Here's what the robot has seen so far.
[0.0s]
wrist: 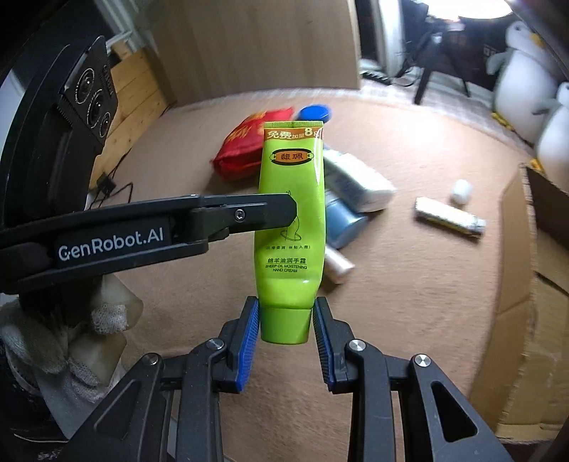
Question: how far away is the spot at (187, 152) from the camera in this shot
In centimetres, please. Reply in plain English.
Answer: Looks like 34.9 cm.

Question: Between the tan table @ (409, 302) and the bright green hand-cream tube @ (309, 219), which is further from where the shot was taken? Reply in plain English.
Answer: I think the tan table.

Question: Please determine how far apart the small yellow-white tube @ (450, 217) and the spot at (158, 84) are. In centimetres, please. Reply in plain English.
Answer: Around 85.8 cm.

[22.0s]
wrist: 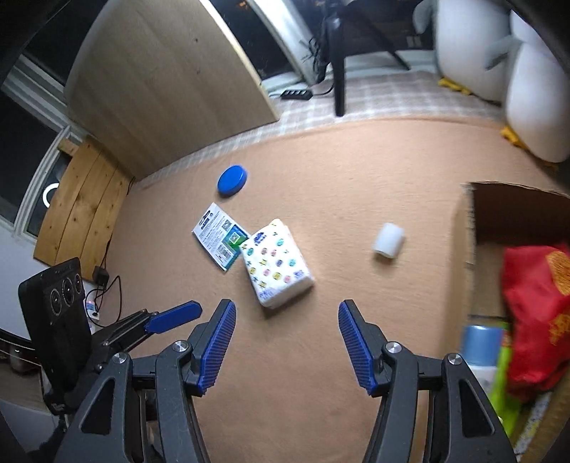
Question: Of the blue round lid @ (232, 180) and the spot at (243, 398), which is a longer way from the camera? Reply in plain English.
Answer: I'd go with the blue round lid @ (232, 180).

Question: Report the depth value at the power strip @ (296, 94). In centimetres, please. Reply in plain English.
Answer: Estimated at 33.5 cm.

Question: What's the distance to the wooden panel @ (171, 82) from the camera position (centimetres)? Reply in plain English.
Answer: I'd say 28.2 cm.

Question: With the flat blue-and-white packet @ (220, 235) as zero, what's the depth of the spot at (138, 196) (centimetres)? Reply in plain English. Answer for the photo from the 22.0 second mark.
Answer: The gap is 26.3 cm.

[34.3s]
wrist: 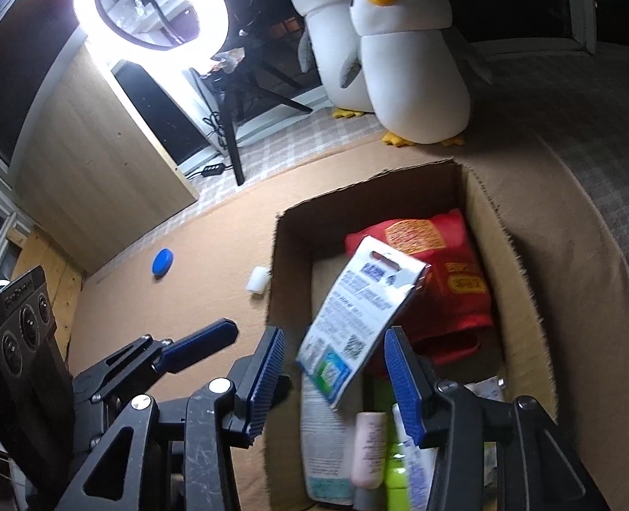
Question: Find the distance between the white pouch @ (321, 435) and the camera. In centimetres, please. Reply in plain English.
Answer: The camera is 16.0 cm from the white pouch @ (321, 435).

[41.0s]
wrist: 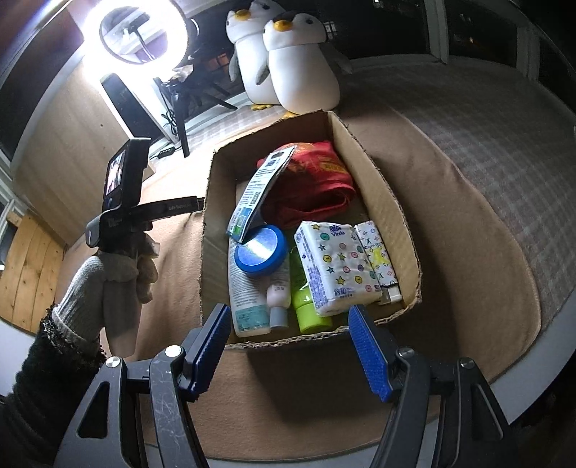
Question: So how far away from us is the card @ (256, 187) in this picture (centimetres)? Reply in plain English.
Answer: I'd estimate 21.8 cm.

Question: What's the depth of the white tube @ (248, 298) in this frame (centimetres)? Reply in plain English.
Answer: 19.0 cm or so.

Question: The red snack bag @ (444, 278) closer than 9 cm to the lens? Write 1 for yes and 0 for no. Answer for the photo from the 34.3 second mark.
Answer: 0

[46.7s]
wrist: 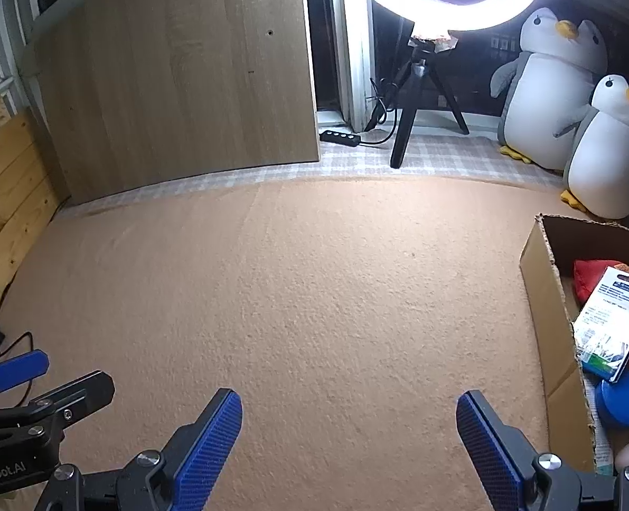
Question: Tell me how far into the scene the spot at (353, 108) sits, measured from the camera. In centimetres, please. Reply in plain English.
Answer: Approximately 50.7 cm.

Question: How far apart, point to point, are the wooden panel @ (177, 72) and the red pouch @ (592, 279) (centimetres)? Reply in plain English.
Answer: roughly 58.6 cm

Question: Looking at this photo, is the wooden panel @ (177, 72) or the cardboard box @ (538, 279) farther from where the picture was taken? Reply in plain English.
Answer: The wooden panel is the more distant one.

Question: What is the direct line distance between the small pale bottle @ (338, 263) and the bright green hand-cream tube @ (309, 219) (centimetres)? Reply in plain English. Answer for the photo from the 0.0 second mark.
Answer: I'd say 6.7 cm.

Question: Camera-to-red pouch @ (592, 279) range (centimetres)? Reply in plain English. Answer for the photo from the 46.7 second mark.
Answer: It's 21.8 cm away.

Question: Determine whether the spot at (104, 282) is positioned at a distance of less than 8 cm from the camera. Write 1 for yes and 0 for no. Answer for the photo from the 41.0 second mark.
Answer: 0

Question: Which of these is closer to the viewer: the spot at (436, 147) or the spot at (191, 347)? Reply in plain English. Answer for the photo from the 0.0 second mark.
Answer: The spot at (191, 347) is nearer.

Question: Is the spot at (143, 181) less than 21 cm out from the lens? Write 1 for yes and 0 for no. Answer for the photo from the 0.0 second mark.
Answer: 0

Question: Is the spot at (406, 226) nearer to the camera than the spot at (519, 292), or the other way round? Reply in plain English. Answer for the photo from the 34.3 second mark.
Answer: The spot at (519, 292), I think.

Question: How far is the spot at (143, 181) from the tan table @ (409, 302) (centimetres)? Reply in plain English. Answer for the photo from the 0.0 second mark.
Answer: About 46.9 cm, straight-line.

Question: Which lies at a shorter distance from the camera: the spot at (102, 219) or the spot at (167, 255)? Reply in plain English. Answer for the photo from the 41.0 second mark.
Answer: The spot at (102, 219), it seems.

